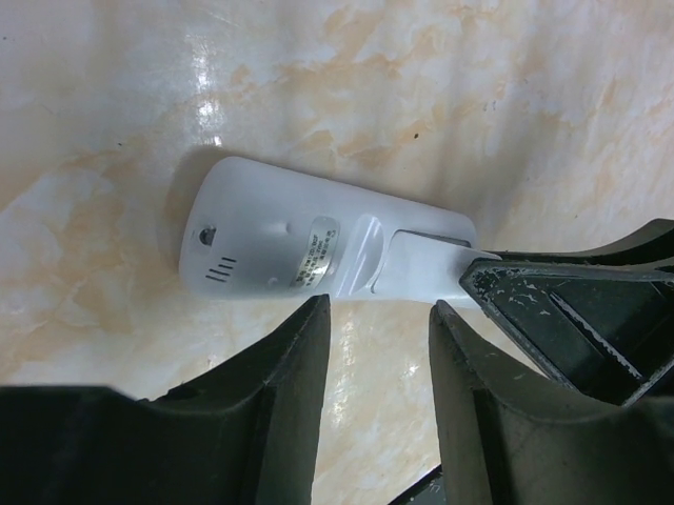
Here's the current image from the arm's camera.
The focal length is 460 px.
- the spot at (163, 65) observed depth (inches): 5
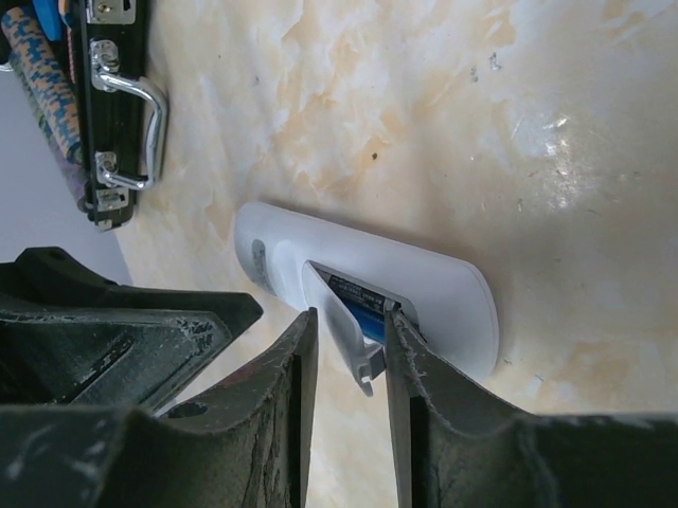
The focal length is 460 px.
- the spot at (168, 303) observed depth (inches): 8
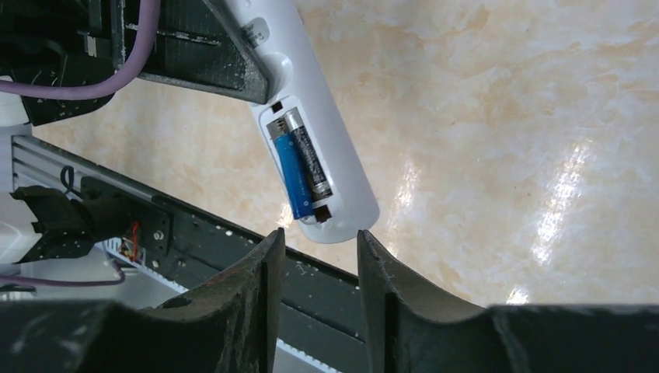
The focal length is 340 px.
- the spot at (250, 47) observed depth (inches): 6
